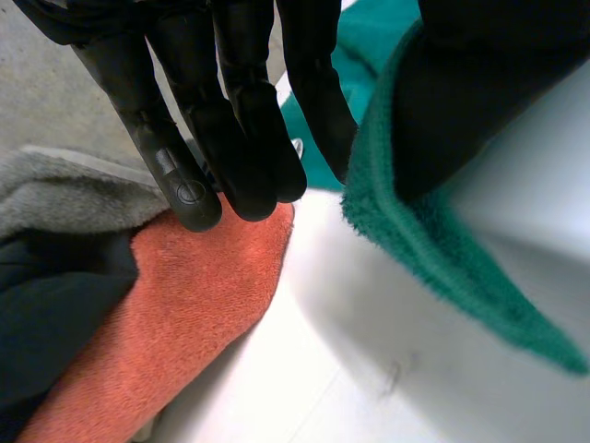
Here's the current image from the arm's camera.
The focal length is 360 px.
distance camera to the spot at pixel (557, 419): 5.7 in
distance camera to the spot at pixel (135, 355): 8.9 in
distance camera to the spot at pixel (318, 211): 11.5 in
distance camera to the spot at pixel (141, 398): 8.7 in
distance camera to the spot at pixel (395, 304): 8.2 in
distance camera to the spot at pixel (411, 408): 6.9 in
